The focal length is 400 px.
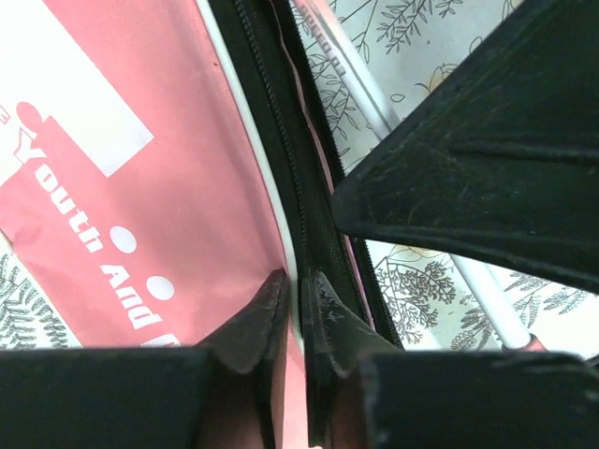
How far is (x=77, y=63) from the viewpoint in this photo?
0.458 ft

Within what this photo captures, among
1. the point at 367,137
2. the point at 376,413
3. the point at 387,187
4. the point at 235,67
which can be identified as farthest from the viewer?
the point at 367,137

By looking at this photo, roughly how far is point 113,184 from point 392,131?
11.2 centimetres

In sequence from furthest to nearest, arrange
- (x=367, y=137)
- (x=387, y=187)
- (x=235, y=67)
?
1. (x=367, y=137)
2. (x=235, y=67)
3. (x=387, y=187)

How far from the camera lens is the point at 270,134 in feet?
0.403

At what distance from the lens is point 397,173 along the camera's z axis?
0.091 metres

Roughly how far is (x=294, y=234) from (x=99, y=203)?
0.084 m

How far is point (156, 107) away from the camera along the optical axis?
0.439 feet

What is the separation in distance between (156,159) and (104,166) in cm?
2.6

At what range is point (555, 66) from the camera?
0.068 meters

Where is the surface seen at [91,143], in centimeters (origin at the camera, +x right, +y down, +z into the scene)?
(-7.7, -3.0, 15.0)

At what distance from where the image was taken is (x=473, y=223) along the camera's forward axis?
8.6 cm

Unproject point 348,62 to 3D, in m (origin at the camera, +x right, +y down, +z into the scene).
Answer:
(0.012, -0.039, 0.096)

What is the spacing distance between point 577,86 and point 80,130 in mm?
153

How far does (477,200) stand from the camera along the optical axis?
0.084m

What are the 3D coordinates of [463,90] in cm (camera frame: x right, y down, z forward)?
(3.1, -2.6, 7.6)

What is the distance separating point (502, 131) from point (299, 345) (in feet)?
0.278

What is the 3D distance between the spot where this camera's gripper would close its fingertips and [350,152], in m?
0.068

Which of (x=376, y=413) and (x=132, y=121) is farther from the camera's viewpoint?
(x=132, y=121)

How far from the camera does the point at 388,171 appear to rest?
9.2 cm

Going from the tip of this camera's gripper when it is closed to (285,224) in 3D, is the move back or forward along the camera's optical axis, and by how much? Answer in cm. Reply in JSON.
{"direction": "back", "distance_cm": 2.2}

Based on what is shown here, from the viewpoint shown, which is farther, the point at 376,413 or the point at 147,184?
the point at 147,184

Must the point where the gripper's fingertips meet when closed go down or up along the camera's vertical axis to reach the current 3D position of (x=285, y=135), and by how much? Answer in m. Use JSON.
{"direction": "up", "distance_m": 0.048}

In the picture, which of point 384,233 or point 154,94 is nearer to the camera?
point 384,233

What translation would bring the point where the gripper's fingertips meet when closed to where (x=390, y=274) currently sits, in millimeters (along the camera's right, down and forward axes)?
(44, 4, 46)

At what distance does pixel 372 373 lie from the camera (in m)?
0.032

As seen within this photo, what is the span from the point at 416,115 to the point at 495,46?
1.9 centimetres
